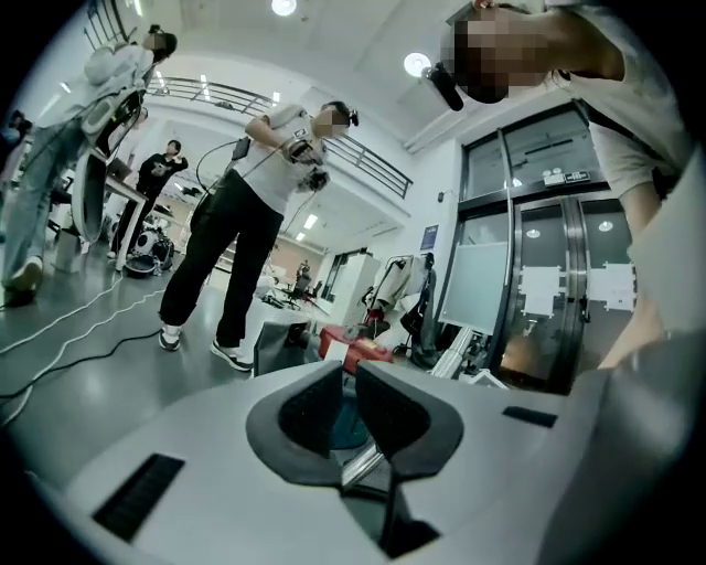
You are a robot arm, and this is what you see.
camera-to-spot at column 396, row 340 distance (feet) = 7.4
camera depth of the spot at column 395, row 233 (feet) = 12.6
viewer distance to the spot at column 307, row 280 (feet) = 16.9
